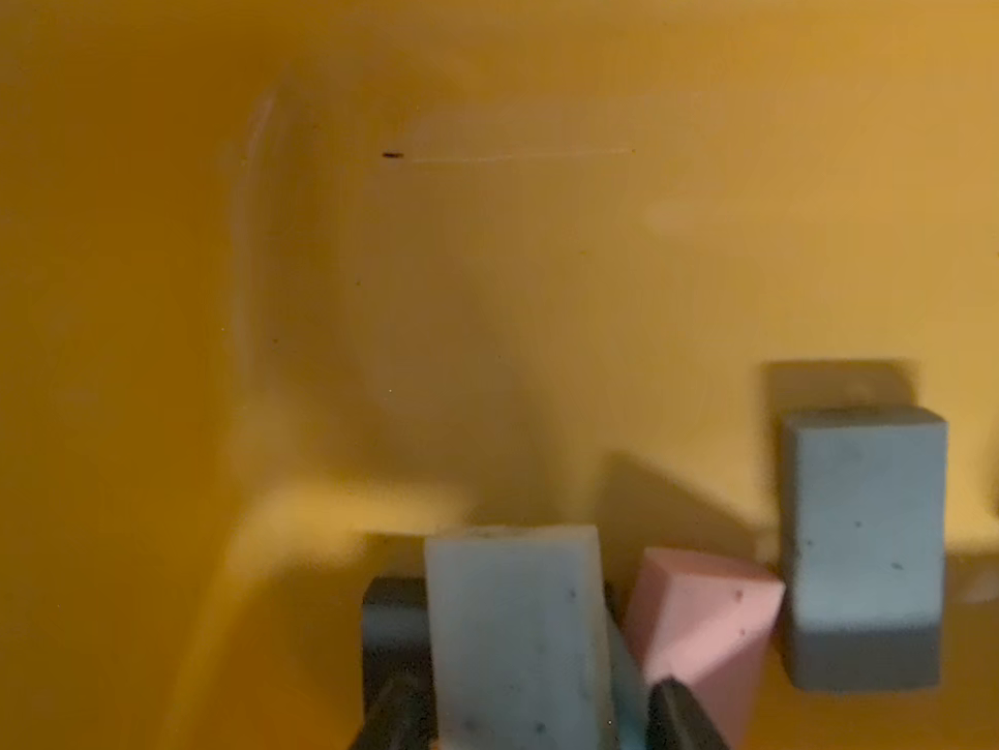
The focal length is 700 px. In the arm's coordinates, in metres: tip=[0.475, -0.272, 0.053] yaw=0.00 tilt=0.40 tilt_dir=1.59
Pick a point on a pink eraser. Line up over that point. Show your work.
Pink eraser: pixel (702, 607)
Where the gripper would land: (545, 672)
Offset right in the picture ≈ 0.025 m
Offset up in the picture ≈ -0.001 m
Picture right, in the arm's axes = (cos(yaw), sin(yaw)) = (cos(0.00), sin(0.00)) = (1.000, 0.000)
Picture up, in the arm's axes = (-sin(yaw), cos(yaw)) = (0.000, 1.000)
Move = offset right × picture right + offset up × picture up = 0.025 × (1.000, 0.000) + (-0.001) × (0.000, 1.000) = (0.025, -0.001) m
New position = tip + move = (0.475, -0.272) + (0.025, -0.001) = (0.500, -0.273) m
Distance to move = √(0.025² + (-0.001)²) = 0.025 m
Lined up before the move (within 0.02 m)? 0.025 ≥ 0.02, so no
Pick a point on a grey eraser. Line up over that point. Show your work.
Grey eraser: pixel (861, 461)
Where the gripper would land: (545, 672)
Offset right in the picture ≈ 0.051 m
Offset up in the picture ≈ 0.021 m
Picture right, in the arm's axes = (cos(yaw), sin(yaw)) = (cos(0.00), sin(0.00)) = (1.000, 0.000)
Picture up, in the arm's axes = (-sin(yaw), cos(yaw)) = (0.000, 1.000)
Move = offset right × picture right + offset up × picture up = 0.051 × (1.000, 0.000) + 0.021 × (0.000, 1.000) = (0.051, 0.021) m
New position = tip + move = (0.475, -0.272) + (0.051, 0.021) = (0.526, -0.251) m
Distance to move = √(0.051² + 0.021²) = 0.055 m
Lined up before the move (within 0.02 m)? 0.055 ≥ 0.02, so no
